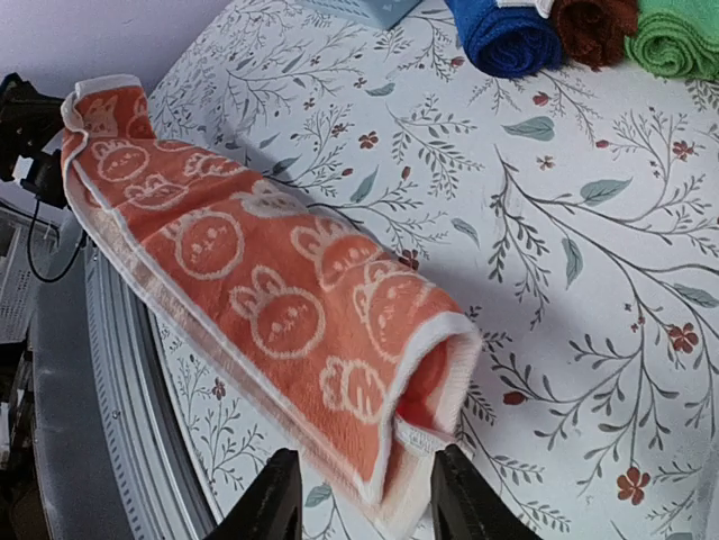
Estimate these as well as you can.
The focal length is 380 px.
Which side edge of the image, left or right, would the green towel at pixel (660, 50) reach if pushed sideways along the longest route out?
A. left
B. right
A.
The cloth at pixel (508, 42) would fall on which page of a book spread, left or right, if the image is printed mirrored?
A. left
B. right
A.
